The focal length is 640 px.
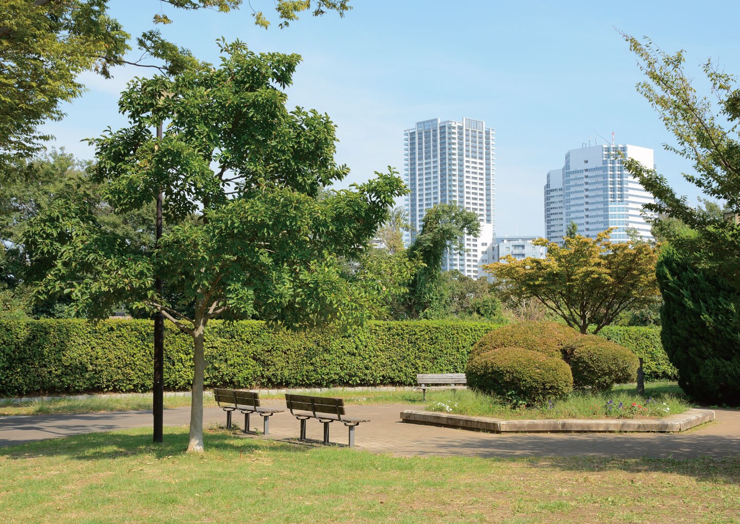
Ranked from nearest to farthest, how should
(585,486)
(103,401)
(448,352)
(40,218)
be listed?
1. (585,486)
2. (40,218)
3. (103,401)
4. (448,352)

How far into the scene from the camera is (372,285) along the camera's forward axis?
10.3 meters

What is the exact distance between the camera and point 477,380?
15.2m

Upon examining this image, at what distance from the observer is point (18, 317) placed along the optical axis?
22.9m

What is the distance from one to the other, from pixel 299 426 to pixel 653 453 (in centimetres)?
769

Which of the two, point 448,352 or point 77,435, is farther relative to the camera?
point 448,352

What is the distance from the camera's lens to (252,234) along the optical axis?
949 centimetres

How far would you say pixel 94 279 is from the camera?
31.7 feet

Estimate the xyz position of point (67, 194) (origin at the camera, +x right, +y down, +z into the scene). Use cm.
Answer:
(-474, -106, 1009)

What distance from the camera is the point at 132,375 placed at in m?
20.5

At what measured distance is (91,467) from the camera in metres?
9.01

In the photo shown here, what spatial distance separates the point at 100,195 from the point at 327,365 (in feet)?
46.9

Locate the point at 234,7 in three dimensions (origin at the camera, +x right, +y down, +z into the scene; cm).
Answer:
(-327, -613, 1553)

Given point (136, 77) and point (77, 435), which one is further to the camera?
point (77, 435)

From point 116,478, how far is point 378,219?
533cm

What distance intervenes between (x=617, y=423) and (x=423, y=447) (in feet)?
14.5

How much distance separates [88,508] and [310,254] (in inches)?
186

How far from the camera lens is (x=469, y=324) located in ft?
85.0

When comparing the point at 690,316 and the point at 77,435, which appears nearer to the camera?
the point at 77,435

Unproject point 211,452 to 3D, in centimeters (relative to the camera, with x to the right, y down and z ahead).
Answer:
(-252, 303, 1023)

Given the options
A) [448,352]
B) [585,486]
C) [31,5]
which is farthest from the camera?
[448,352]

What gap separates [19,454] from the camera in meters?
10.4

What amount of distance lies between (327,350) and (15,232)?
854 inches
